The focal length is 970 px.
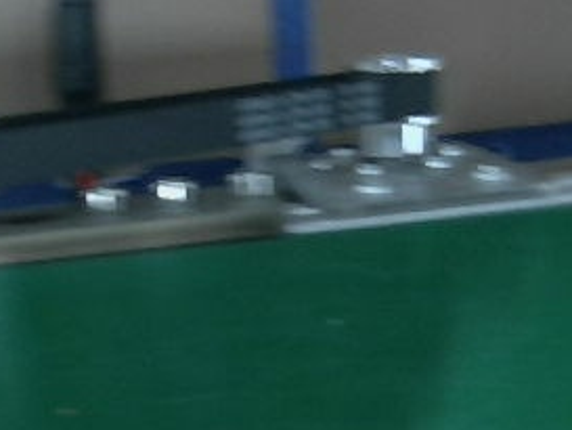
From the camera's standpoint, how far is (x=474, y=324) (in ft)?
0.651

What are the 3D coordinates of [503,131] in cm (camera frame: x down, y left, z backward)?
(-2.2, -5.7, -26.4)

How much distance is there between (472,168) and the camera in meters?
0.205

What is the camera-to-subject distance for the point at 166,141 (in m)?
0.200

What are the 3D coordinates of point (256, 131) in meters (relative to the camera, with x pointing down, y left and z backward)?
(-0.017, 0.006, -0.205)

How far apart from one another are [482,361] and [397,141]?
0.051 m

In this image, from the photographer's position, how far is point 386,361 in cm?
19.6

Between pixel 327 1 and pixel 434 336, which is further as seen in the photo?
pixel 327 1

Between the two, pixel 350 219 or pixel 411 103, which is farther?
pixel 411 103

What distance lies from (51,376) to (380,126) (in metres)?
0.088

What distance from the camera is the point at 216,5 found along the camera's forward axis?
24.4cm

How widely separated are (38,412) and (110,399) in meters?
0.014

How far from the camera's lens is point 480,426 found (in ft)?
0.665

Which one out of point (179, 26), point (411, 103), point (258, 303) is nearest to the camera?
point (258, 303)

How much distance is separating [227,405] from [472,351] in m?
0.051

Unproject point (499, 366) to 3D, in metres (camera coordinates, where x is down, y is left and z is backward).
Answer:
(0.031, -0.044, -0.201)

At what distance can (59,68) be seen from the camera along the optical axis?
240 mm

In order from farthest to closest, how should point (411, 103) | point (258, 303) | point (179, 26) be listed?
point (179, 26) → point (411, 103) → point (258, 303)

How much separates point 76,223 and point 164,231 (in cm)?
1.7

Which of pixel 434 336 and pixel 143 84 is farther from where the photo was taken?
pixel 143 84

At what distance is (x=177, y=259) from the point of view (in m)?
0.185

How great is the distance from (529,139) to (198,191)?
0.107 meters

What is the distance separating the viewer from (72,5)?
0.780 feet
